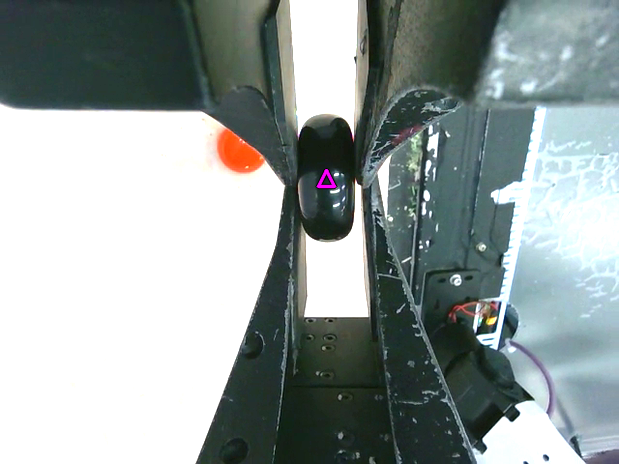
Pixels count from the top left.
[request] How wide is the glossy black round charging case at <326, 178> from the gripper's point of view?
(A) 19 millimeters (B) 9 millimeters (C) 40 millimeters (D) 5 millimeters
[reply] (A) 19 millimeters
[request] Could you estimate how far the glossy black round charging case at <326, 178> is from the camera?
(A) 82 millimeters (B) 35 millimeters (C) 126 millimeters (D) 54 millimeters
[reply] (C) 126 millimeters
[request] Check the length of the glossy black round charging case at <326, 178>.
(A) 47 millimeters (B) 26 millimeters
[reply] (A) 47 millimeters
